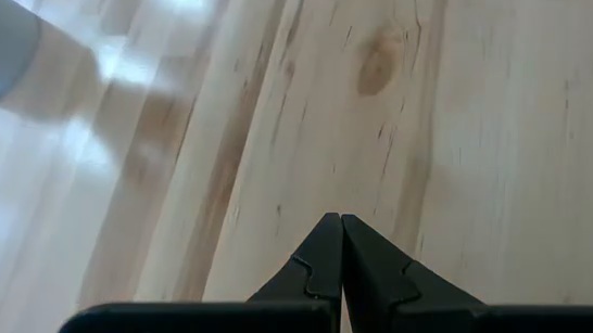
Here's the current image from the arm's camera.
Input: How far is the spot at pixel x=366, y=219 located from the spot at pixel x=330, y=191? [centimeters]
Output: around 2.3 cm
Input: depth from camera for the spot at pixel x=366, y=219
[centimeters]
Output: around 15.9 cm
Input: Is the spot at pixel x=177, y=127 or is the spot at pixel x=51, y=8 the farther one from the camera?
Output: the spot at pixel x=51, y=8
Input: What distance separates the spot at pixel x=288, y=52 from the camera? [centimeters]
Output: around 20.7 cm
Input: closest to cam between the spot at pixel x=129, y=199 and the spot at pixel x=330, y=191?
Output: the spot at pixel x=330, y=191
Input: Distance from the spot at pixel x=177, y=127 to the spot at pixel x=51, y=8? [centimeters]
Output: around 22.5 cm
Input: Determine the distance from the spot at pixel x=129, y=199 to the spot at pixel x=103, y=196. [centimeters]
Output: around 2.4 cm
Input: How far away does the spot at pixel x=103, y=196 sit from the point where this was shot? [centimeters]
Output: around 23.4 cm
